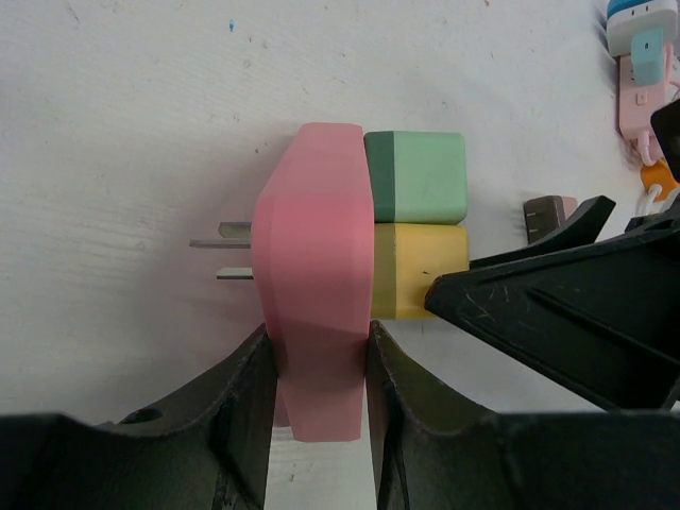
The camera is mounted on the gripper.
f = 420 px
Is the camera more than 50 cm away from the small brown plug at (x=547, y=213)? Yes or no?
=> no
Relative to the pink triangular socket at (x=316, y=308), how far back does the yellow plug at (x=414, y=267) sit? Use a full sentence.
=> The offset in depth of the yellow plug at (x=414, y=267) relative to the pink triangular socket at (x=316, y=308) is 6.0 cm.
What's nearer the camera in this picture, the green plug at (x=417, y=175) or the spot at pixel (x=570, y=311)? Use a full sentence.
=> The nearer to the camera, of the green plug at (x=417, y=175) and the spot at pixel (x=570, y=311), is the spot at pixel (x=570, y=311).
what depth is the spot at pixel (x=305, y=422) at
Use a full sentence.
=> The camera depth at the spot at pixel (x=305, y=422) is 15.3 cm.
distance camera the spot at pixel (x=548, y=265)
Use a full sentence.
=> The image puts the spot at pixel (x=548, y=265) at a depth of 14.6 cm.
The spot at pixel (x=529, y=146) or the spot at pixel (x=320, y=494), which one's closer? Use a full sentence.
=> Weighing the spot at pixel (x=320, y=494) against the spot at pixel (x=529, y=146) for camera distance, the nearer is the spot at pixel (x=320, y=494).
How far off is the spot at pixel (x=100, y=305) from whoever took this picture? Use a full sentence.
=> The image puts the spot at pixel (x=100, y=305) at a depth of 15.9 cm.
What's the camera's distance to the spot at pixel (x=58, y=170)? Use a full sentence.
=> In this image, the depth of the spot at pixel (x=58, y=170) is roughly 15.5 cm.
